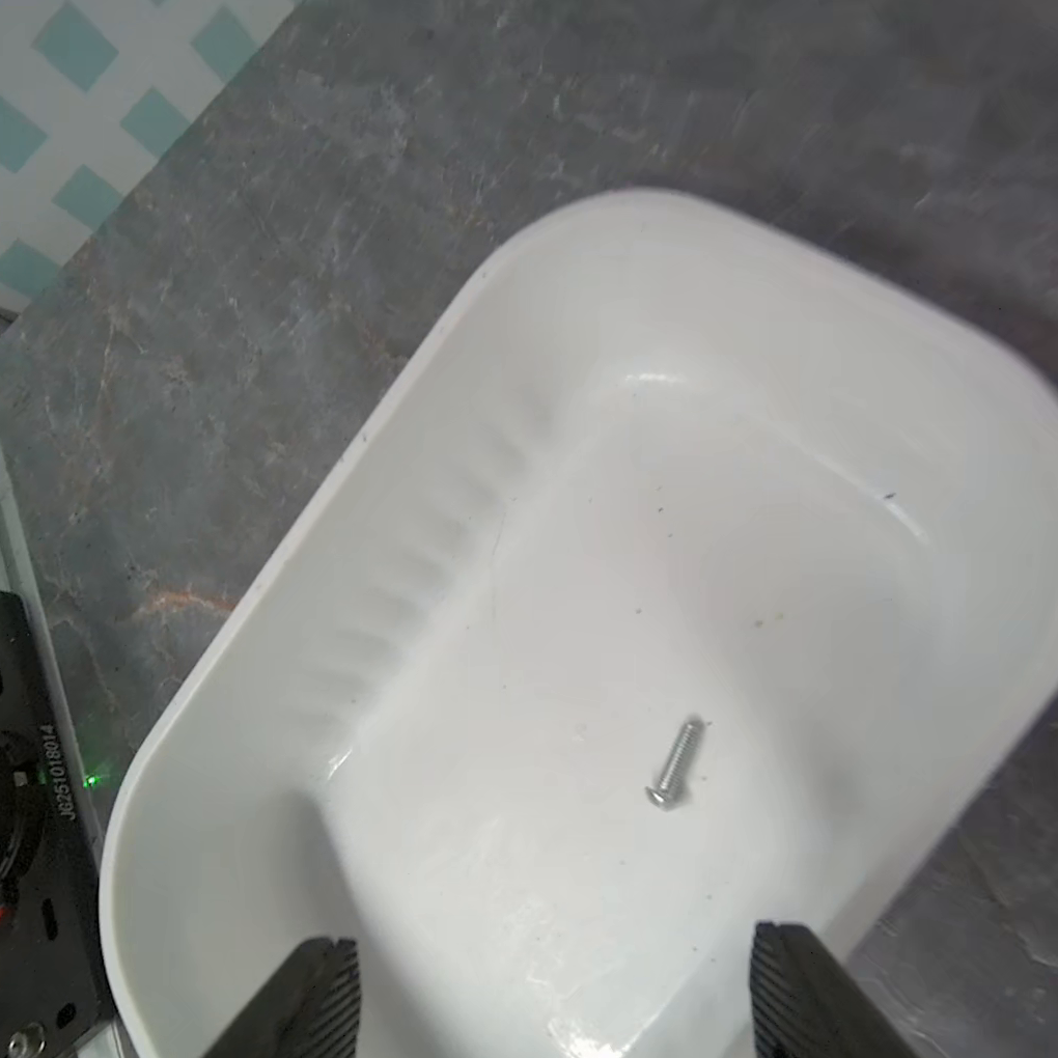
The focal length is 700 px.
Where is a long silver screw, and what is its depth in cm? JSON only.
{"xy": [667, 790], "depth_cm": 20.2}
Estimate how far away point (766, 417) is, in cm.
21.5
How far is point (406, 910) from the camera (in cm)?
22.5
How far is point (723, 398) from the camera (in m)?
0.222
